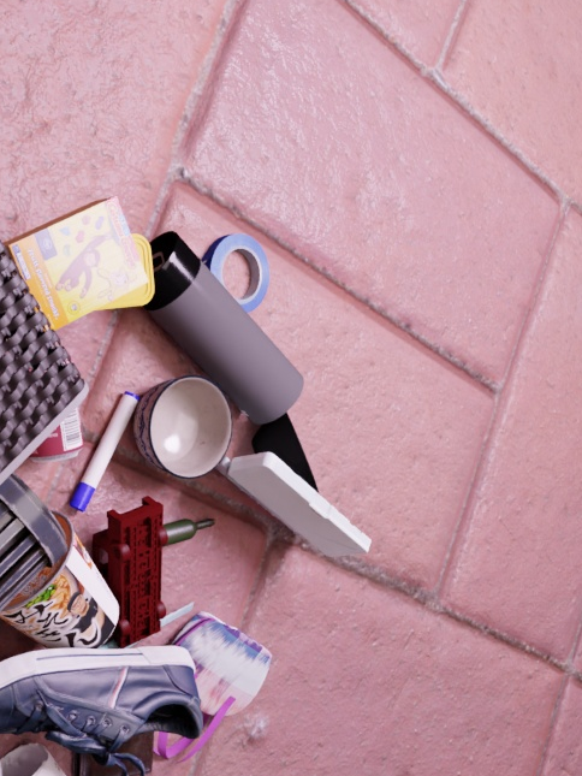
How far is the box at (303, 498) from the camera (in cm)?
129.5
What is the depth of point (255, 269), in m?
1.30
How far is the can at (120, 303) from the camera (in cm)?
113.5
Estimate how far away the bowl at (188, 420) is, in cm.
124.8
